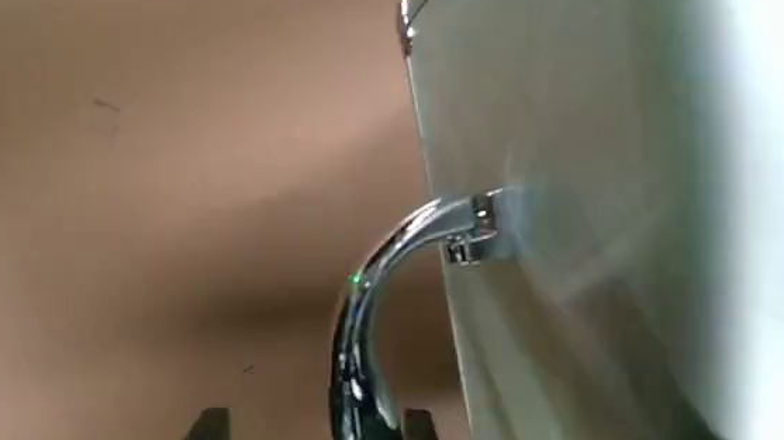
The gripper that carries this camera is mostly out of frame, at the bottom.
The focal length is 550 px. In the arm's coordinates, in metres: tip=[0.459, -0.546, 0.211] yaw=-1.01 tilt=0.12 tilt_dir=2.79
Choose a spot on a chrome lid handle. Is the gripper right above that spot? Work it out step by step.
Chrome lid handle: at (366, 361)
Going straight down, the gripper lands at: (321, 424)
Offset right in the picture ≈ 0.013 m
Offset up in the picture ≈ 0.019 m
Picture right, in the arm's axes = (cos(yaw), sin(yaw)) = (cos(-1.01), sin(-1.01)) = (0.532, -0.847)
Picture up, in the arm's axes = (-sin(yaw), cos(yaw)) = (0.847, 0.532)
Move = offset right × picture right + offset up × picture up = 0.013 × (0.532, -0.847) + 0.019 × (0.847, 0.532) = (0.023, -0.001) m
New position = tip + move = (0.459, -0.546) + (0.023, -0.001) = (0.482, -0.547) m
Length of the move = √(0.023² + (-0.001)²) = 0.023 m
Lined up (within 0.02 m)? 0.023 ≥ 0.02, so no
